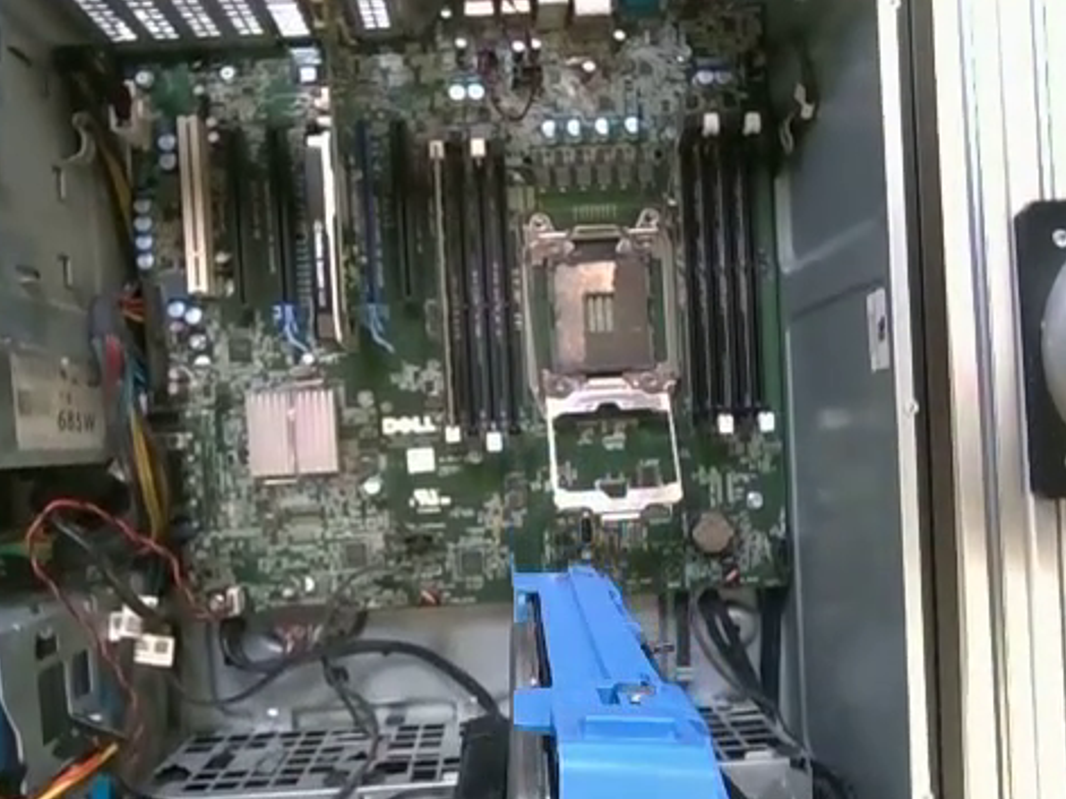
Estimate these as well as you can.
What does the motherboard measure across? Approximately 31.4cm
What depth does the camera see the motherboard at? Approximately 45.3cm
